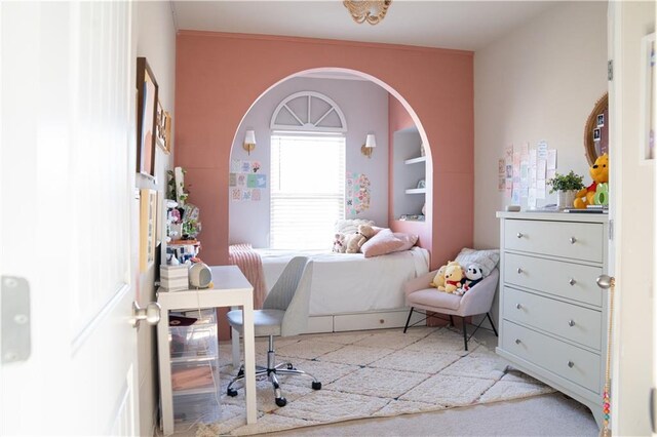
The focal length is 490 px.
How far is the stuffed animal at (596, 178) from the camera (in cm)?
289.6
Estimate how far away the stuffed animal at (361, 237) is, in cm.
504.1
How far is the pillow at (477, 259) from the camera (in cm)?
416.8
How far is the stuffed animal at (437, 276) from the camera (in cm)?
437.9
